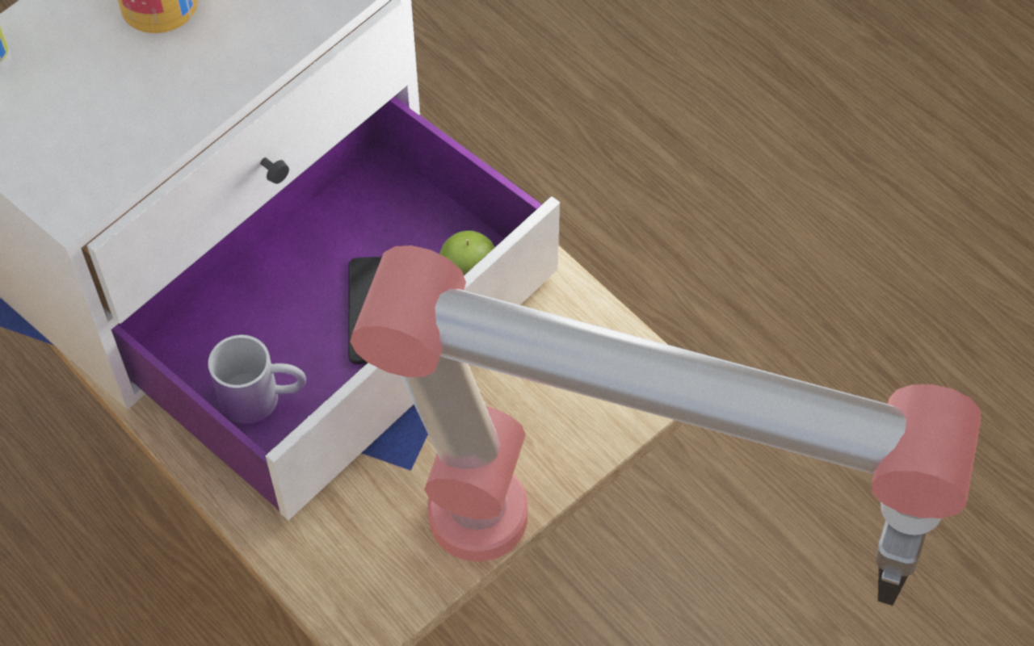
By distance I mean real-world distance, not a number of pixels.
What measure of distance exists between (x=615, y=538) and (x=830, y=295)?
55.0cm

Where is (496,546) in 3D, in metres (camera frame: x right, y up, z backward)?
(-0.022, -0.240, -1.974)

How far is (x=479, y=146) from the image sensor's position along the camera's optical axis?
3073mm

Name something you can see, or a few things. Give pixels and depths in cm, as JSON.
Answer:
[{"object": "mug", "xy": [248, 379], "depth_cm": 209.6}]

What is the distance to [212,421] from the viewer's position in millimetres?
1962

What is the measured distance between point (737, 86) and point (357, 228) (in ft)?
3.69

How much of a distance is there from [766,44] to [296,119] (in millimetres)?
1400

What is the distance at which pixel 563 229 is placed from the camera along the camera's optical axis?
298.3 centimetres

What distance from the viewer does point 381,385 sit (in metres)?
1.99

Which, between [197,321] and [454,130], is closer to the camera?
[197,321]

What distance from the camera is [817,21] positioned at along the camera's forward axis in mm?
3214

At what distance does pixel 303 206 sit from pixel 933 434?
90.8 centimetres

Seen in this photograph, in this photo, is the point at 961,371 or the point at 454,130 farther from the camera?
the point at 454,130

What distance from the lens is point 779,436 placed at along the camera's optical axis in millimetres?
1638

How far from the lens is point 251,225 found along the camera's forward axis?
2.16 m

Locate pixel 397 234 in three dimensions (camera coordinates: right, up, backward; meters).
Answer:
(-0.143, 0.106, -2.206)

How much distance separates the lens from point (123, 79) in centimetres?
193.6
